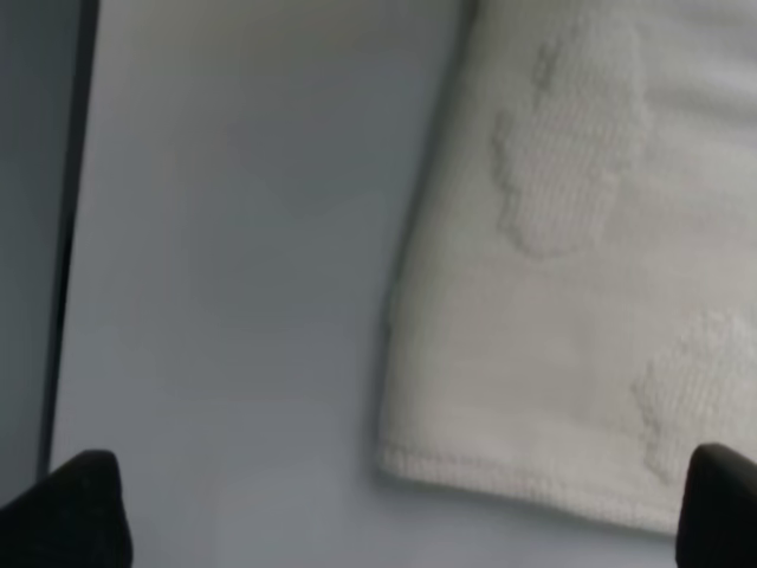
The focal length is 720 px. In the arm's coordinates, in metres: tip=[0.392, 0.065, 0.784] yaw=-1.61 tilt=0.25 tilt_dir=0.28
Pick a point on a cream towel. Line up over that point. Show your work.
Cream towel: pixel (574, 320)
Going straight down, the gripper lands at: (400, 388)
Gap right in the image ≈ 0.039 m
Gap up in the image ≈ 0.016 m
Image right, in the arm's axes = (cos(yaw), sin(yaw)) = (cos(-1.61), sin(-1.61)) = (-0.039, -0.999)
Image up, in the arm's axes = (-sin(yaw), cos(yaw)) = (0.999, -0.039)
Move = gap right · image right + gap up · image up = 0.039 · (-0.039, -0.999) + 0.016 · (0.999, -0.039) = (0.014, -0.040) m
Target = tip + move = (0.392, 0.065) + (0.014, -0.040) = (0.406, 0.025) m
Length of the move = √(0.014² + (-0.040)²) = 0.042 m
Lined up already (within 0.02 m)? 0.042 ≥ 0.02, so no
